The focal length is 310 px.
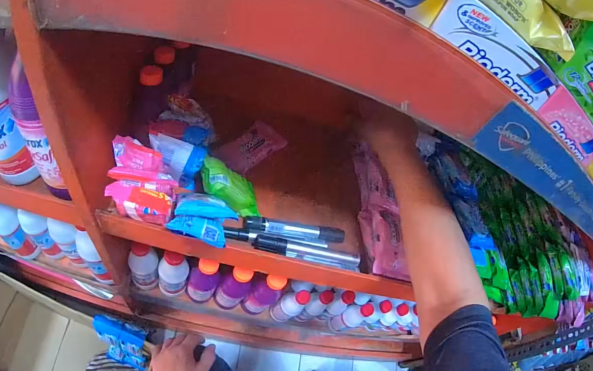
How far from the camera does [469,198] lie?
0.43 metres

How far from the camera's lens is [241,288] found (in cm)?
49.5

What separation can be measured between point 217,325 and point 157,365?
0.40 m

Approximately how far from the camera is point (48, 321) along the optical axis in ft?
2.05

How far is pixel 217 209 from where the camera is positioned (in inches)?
11.65

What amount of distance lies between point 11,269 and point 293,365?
869 millimetres

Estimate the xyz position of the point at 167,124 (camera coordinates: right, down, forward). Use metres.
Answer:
(-0.135, -0.068, 0.310)

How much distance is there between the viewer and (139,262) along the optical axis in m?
0.45

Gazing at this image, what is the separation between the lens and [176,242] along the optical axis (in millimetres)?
333

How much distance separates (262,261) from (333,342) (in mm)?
670

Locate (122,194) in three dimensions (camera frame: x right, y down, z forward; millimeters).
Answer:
(-156, 6, 250)

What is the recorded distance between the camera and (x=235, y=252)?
1.098ft

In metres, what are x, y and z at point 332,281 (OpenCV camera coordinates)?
(0.047, 0.115, 0.368)

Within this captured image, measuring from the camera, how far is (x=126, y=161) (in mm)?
282

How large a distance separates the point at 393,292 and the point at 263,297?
0.24m

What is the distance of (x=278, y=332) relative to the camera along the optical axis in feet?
2.73
